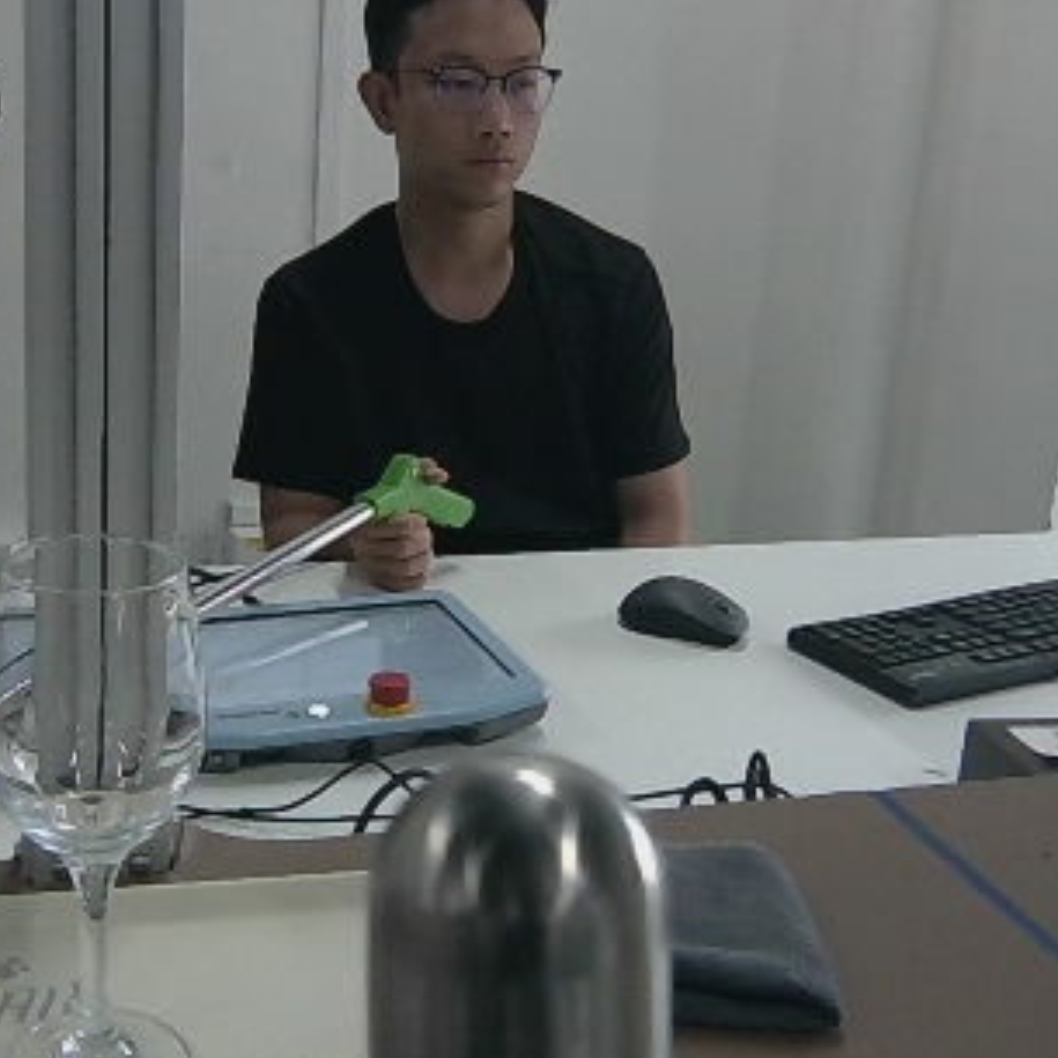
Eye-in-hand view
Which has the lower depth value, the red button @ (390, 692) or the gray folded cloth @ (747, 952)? gray folded cloth
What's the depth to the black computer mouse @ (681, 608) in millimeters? 1336
